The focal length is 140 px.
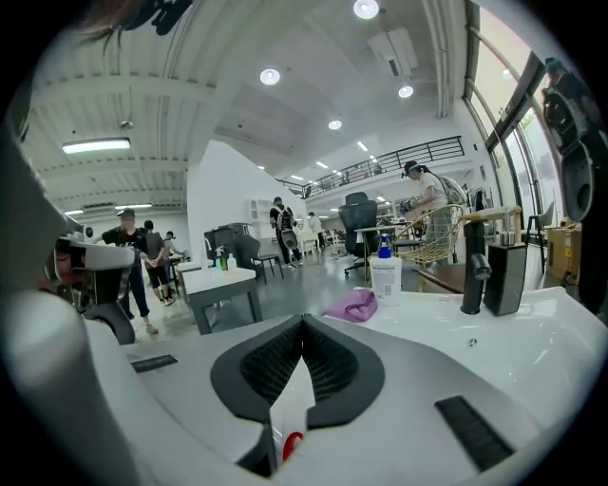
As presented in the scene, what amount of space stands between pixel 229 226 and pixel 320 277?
173.2 centimetres

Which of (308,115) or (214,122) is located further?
(308,115)

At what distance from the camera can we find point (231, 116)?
3.953 m

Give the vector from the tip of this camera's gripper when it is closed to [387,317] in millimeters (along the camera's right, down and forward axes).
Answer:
(182, 107, 147)

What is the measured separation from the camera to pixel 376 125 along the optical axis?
4.661m

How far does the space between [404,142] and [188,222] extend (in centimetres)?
727.7

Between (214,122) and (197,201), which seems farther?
(197,201)

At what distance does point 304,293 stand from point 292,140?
697.8cm

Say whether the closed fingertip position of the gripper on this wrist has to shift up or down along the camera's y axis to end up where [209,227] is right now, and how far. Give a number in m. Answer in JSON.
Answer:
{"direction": "up", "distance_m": 0.336}

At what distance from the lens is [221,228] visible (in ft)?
7.338

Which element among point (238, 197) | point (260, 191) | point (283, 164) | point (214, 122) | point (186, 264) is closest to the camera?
point (214, 122)

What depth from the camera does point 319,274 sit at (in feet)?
7.801

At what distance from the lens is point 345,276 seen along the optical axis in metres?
2.057

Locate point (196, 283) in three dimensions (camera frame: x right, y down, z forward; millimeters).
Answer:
(-600, 235, 672)

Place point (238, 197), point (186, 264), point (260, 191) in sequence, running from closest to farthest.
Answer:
point (186, 264), point (238, 197), point (260, 191)

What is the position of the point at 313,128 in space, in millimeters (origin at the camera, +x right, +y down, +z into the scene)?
(454, -4952, 5320)

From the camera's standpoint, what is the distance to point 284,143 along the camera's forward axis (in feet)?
20.130

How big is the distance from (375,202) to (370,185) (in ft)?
14.115

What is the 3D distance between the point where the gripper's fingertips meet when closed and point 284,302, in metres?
1.553

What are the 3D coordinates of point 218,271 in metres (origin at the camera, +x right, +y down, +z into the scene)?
(-0.655, 0.238, 1.001)

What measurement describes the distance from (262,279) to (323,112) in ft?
20.537

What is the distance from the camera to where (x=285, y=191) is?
184.55 inches

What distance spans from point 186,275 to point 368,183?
6.042 metres

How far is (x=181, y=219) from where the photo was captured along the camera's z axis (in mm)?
4004

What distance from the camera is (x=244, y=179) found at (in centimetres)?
346.7

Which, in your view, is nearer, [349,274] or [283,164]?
[349,274]

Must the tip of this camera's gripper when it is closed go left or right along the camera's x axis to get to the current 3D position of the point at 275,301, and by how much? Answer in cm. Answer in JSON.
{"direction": "left", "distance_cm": 31.0}
